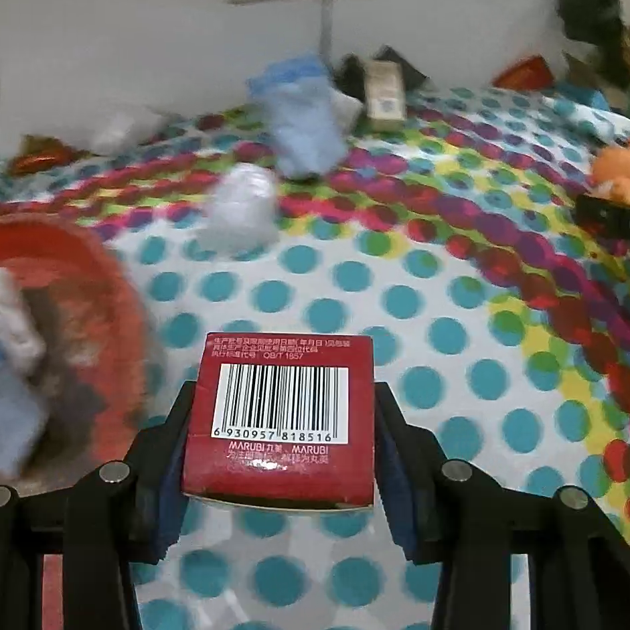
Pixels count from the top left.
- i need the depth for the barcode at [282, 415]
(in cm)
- 9.2 centimeters.
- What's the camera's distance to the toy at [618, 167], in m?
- 0.231 meters.
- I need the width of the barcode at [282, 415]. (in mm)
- 18 millimeters.
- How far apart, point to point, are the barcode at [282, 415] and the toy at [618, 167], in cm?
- 31.6 centimeters.
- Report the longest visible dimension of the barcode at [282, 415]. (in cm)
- 3.1 centimeters.
